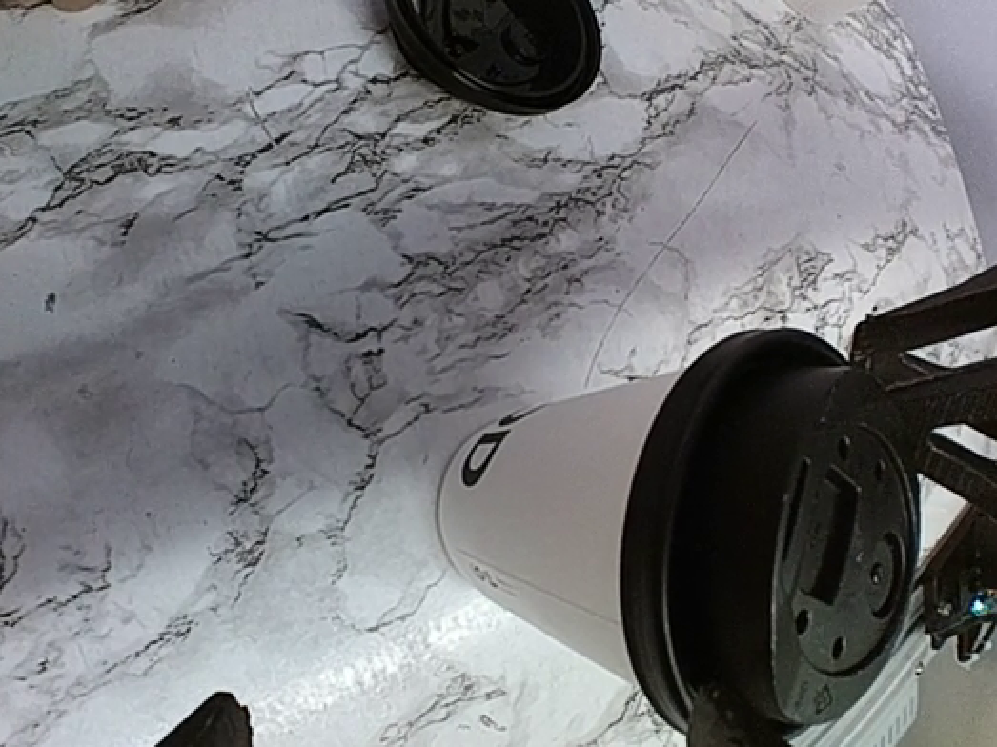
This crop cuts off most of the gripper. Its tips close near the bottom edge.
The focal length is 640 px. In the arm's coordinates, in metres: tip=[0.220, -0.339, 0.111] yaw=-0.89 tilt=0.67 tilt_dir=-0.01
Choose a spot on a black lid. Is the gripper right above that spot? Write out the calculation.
Black lid: pixel (494, 20)
Where the gripper would land: (317, 594)
Error right in the picture ≈ 0.065 m
Error up in the picture ≈ 0.209 m
Picture right, in the arm's axes = (cos(yaw), sin(yaw)) = (cos(-0.89), sin(-0.89)) = (0.629, -0.777)
Picture up, in the arm's axes = (-sin(yaw), cos(yaw)) = (0.777, 0.629)
Move = error right × picture right + error up × picture up = 0.065 × (0.629, -0.777) + 0.209 × (0.777, 0.629) = (0.203, 0.081) m
New position = tip + move = (0.220, -0.339) + (0.203, 0.081) = (0.423, -0.258) m
Length of the move = √(0.203² + 0.081²) = 0.219 m
Lined up (within 0.02 m)? 0.219 ≥ 0.02, so no
